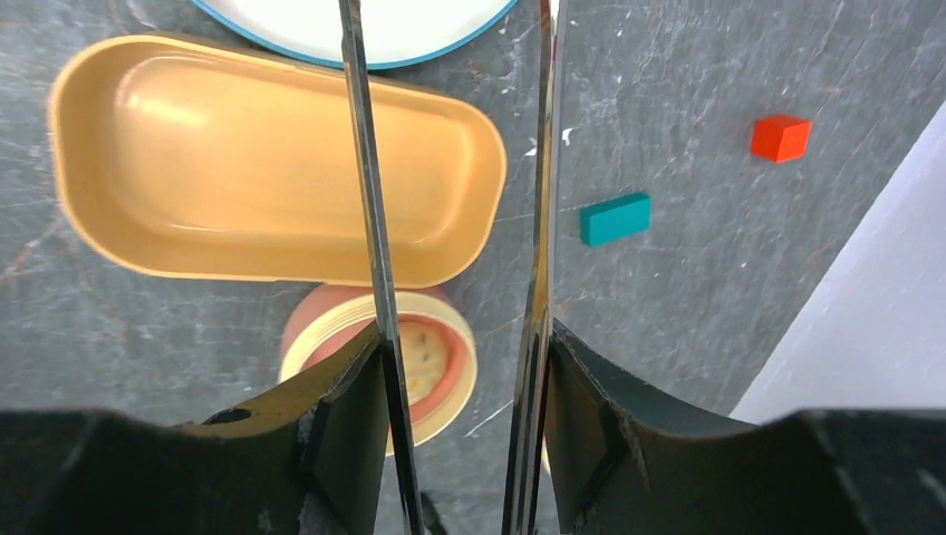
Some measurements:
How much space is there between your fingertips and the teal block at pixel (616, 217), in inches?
8in
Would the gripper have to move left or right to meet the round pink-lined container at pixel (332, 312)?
Left
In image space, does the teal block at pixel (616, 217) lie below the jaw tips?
No
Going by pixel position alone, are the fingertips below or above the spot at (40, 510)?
Above
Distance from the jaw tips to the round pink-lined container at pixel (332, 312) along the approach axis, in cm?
6cm
